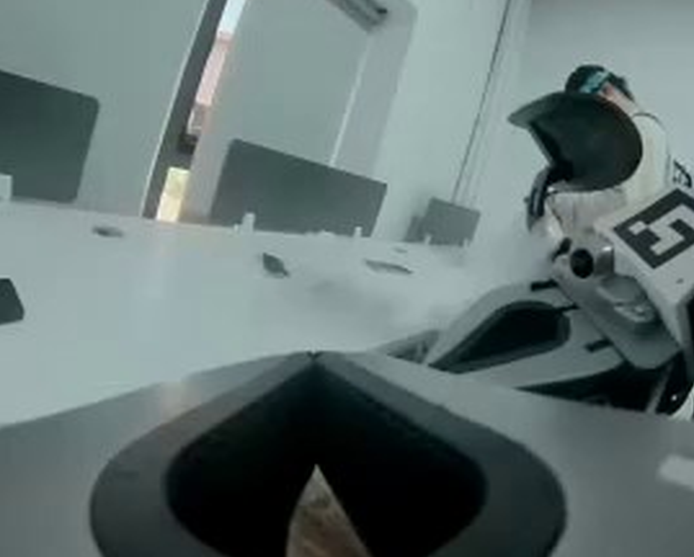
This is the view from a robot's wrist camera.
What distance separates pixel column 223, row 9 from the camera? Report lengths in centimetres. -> It's about 89 centimetres away.
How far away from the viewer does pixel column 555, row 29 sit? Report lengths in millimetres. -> 1947 millimetres.
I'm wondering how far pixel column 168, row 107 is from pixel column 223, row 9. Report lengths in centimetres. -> It comes to 34 centimetres.
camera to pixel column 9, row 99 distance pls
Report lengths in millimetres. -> The depth is 513 millimetres.
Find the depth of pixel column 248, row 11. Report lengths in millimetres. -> It's roughly 963 millimetres from the lens.
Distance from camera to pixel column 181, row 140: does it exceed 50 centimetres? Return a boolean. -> true
